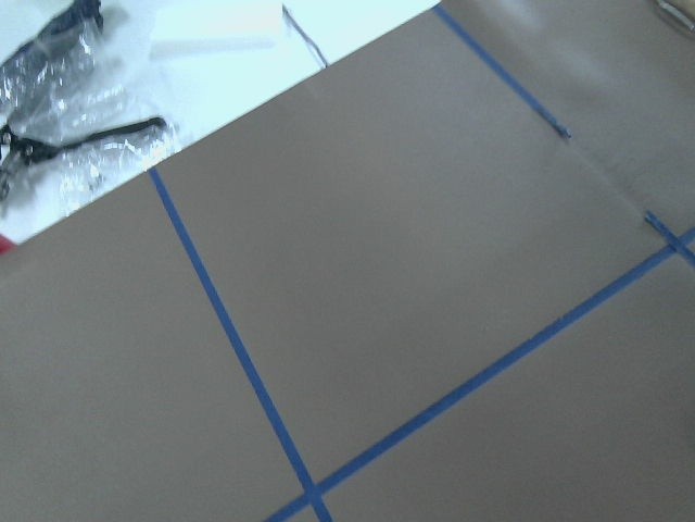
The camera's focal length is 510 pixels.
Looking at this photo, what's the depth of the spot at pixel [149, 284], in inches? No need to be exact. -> 21in.
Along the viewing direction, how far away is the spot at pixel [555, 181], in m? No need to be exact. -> 0.52m.
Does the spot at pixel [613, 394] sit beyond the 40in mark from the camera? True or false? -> False.
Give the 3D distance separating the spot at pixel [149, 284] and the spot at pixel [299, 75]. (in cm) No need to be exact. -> 41cm.
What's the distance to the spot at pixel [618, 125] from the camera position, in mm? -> 536mm.
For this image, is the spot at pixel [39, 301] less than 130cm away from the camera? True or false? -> True.
